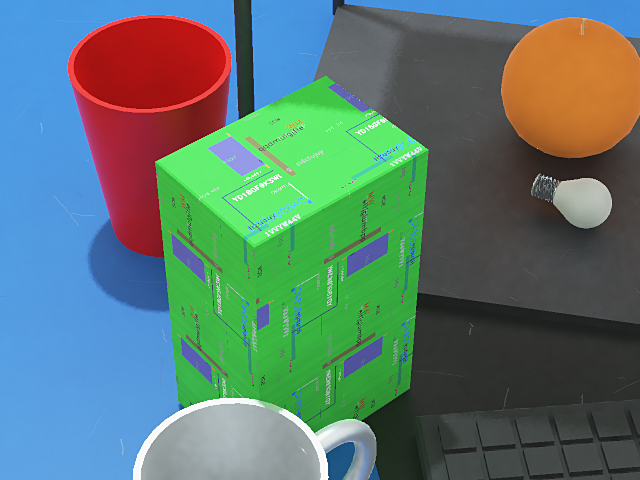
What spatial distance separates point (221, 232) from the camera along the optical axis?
583 mm

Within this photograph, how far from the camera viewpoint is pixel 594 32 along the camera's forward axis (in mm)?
805

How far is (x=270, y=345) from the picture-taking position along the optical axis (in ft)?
2.010

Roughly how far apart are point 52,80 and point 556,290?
35.9 cm

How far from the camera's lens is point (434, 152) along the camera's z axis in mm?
847

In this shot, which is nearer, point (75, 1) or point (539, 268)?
point (539, 268)

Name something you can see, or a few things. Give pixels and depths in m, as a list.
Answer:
- cup (143,137): 0.718 m
- box (295,257): 0.589 m

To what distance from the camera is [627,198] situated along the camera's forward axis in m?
0.818

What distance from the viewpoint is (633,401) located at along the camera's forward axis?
27.49 inches

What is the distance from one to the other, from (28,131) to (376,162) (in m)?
0.339

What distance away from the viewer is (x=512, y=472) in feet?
2.173

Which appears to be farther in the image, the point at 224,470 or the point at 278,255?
the point at 224,470

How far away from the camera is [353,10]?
95.4 centimetres

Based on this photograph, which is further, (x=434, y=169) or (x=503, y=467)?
(x=434, y=169)

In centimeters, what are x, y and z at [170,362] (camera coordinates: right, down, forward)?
(-7.8, 6.4, 73.5)

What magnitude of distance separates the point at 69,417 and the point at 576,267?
11.25 inches

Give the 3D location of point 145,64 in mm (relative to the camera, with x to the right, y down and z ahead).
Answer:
(-97, -97, 780)

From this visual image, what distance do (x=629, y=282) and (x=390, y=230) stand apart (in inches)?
7.86
